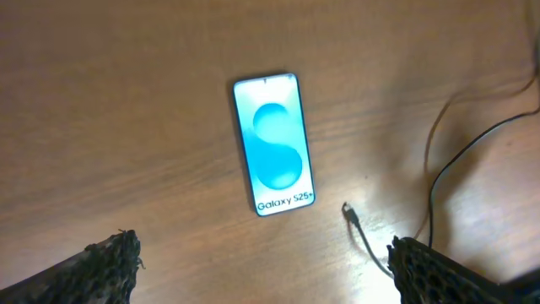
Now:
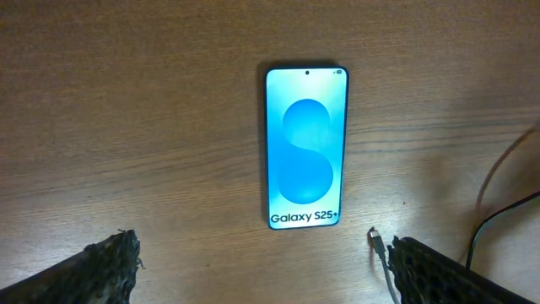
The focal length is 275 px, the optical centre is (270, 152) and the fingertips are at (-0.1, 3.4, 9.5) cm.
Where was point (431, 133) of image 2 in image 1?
[373, 116]
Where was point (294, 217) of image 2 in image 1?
[276, 202]
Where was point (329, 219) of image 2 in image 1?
[306, 199]
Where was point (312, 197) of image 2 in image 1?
[288, 182]
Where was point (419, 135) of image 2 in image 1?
[364, 119]
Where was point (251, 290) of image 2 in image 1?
[252, 277]
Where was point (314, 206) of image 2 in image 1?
[291, 190]
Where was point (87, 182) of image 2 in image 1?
[96, 200]
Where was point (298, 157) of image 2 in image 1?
[270, 150]
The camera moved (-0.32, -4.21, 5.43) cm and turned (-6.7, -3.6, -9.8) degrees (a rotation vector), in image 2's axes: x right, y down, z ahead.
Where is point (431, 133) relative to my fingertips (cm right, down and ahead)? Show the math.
Same point in image 1: (373, 116)
Lens distortion: small
Without the rotation = (373, 116) rotated by (6.7, 3.6, 9.8) degrees = (403, 102)
Parallax in y = 102 - 133 = -31 px
Pixels from centre = 102 - 152 = -50 px
Depth = (focal length * move down - pixels from centre * move ahead) / parallax = (275 * (-4.21) - (-50) * 5.43) / (-31) = (-1157.75 - (-271.5)) / (-31) = -886.25 / (-31) = 28.6 cm
Right of the camera ≈ 16.9 cm
Down from the camera ≈ -2.0 cm
From the fingertips = (right, down, depth) - fingertips = (16.9, -2.0, 28.6) - (-0.1, 3.4, 9.5) = (17.0, -5.4, 19.1) cm
If I closed now, would that point be between the fingertips? no
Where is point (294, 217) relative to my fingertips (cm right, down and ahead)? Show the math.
Same point in image 1: (276, 202)
Lens distortion: small
Without the rotation = (276, 202) rotated by (6.7, 3.6, 9.8) degrees = (287, 171)
Parallax in y = 171 - 217 = -46 px
Pixels from centre = 171 - 152 = 19 px
Depth = (focal length * move down - pixels from centre * move ahead) / parallax = (275 * (-4.21) - 19 * 5.43) / (-46) = (-1157.75 - 103.17) / (-46) = -1260.92 / (-46) = 27.4 cm
Right of the camera = (x - centre x) * depth / focal length = (294 - 270) * 27.4 / 275 = 2.4 cm
Down from the camera = (y - centre y) * depth / focal length = (217 - 152) * 27.4 / 275 = 6.5 cm
From the fingertips = (right, down, depth) - fingertips = (2.4, 6.5, 27.4) - (-0.1, 3.4, 9.5) = (2.5, 3.1, 17.9) cm
If I closed now, would that point be between the fingertips? no
